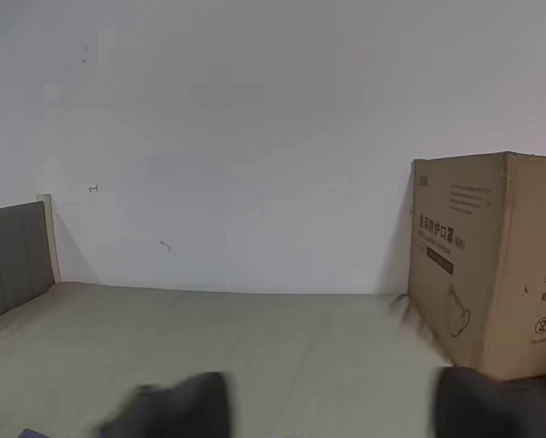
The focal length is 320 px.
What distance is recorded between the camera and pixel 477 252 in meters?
0.589

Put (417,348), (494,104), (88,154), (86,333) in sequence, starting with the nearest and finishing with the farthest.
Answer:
(417,348) → (86,333) → (494,104) → (88,154)

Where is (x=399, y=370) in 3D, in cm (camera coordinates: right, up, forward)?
(28.1, -35.0, 65.0)

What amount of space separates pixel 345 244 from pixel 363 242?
0.066m

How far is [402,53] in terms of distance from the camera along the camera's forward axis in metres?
1.019

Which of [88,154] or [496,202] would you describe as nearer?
[496,202]

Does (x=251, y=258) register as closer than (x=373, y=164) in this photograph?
No

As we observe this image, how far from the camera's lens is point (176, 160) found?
1.188m

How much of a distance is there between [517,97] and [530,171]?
31.34 inches

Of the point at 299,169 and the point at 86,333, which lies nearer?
the point at 86,333

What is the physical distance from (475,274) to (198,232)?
0.948 meters

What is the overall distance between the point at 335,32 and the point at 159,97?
0.698 metres

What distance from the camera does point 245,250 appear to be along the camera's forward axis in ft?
3.937

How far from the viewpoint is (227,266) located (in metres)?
1.217

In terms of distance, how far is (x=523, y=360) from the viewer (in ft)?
1.688

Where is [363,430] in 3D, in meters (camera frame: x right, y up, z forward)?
(0.144, -0.373, 0.474)

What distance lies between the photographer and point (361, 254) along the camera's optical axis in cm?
115.1

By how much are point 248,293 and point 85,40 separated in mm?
1306

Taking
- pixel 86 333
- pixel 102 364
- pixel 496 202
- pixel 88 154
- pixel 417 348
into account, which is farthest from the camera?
pixel 88 154

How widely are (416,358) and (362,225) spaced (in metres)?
0.552

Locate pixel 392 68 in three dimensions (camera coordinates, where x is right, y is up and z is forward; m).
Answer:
(0.410, 0.551, 1.033)

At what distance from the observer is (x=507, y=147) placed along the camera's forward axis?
1.005 m

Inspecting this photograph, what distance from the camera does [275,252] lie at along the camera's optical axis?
118.6 centimetres
